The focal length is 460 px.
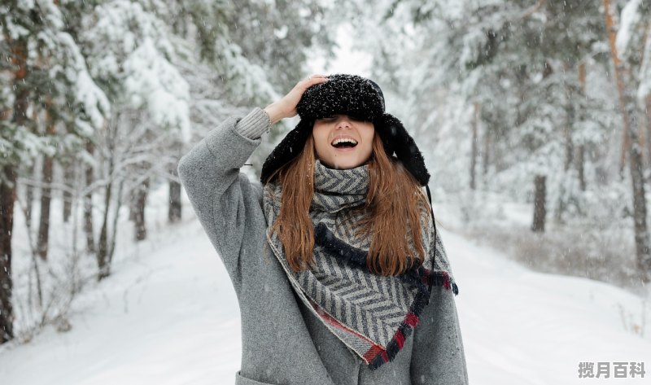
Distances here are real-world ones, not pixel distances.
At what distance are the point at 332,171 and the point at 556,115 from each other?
45.2ft

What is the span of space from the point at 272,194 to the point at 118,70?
4850mm

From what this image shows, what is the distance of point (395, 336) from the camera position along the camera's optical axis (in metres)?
1.54

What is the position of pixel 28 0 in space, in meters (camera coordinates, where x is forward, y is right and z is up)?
(4.60, -2.98, 1.93)

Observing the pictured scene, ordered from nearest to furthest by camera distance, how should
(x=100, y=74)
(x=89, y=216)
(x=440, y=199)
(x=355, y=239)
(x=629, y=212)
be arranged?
1. (x=355, y=239)
2. (x=100, y=74)
3. (x=89, y=216)
4. (x=629, y=212)
5. (x=440, y=199)

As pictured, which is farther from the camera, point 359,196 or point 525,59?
point 525,59

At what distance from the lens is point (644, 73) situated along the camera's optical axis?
7.23 meters

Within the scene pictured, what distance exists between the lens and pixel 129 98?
5.45 m

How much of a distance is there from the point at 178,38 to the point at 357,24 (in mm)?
6264

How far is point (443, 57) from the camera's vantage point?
11.6 metres

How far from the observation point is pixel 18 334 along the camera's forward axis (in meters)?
6.62

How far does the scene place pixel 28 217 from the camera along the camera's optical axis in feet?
24.0

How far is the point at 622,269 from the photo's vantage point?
10266 mm

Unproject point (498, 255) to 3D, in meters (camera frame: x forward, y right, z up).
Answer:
(12.72, 4.80, -1.76)

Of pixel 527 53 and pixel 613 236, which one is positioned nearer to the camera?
pixel 527 53

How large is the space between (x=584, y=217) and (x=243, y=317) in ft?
54.4

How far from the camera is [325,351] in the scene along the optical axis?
162 cm

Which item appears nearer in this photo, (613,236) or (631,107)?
(631,107)

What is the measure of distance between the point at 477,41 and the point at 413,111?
15807mm

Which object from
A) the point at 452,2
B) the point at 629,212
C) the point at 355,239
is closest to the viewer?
the point at 355,239

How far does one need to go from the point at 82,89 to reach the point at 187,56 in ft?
5.49

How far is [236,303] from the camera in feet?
21.6

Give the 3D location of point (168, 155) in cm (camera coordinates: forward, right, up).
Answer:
(1016, -347, 81)
